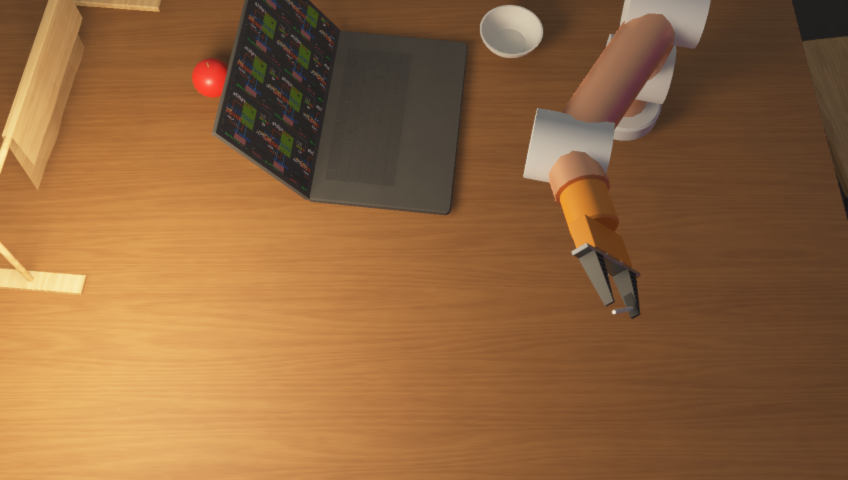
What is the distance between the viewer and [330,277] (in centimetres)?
138.0

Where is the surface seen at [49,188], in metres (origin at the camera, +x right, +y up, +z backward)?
(-0.600, 0.083, -1.442)

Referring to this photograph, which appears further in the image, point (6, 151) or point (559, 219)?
point (559, 219)

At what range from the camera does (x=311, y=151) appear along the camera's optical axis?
1450mm

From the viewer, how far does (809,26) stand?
8.952 feet

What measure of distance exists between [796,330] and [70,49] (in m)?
1.197

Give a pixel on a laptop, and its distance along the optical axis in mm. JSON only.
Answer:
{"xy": [343, 109], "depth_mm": 1501}

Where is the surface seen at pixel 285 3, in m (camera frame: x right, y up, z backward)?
(-0.225, 0.383, -1.458)

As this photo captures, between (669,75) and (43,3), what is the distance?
1094 mm

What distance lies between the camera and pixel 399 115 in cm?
149.7

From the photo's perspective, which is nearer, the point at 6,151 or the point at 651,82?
the point at 6,151

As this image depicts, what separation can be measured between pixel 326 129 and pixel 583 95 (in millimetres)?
483

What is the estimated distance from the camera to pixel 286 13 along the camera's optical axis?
1456mm

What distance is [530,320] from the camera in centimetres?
135.4

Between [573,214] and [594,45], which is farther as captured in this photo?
[594,45]

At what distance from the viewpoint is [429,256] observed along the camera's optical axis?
1.398 m

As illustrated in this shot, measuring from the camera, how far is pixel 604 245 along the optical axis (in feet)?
3.529

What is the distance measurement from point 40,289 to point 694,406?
98.4cm
